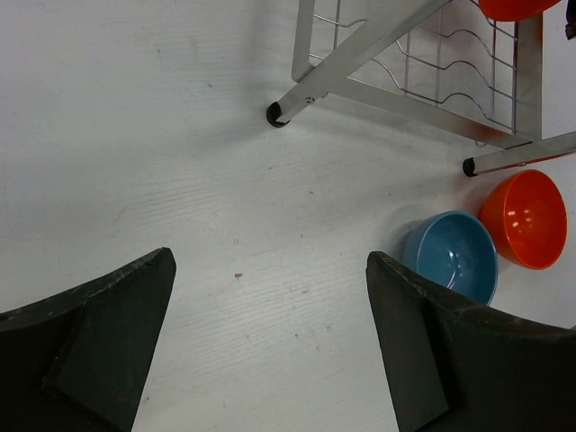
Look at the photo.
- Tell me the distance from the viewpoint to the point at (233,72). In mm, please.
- 315 mm
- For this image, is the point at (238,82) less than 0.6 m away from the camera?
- yes
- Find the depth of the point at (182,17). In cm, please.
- 30.0 cm
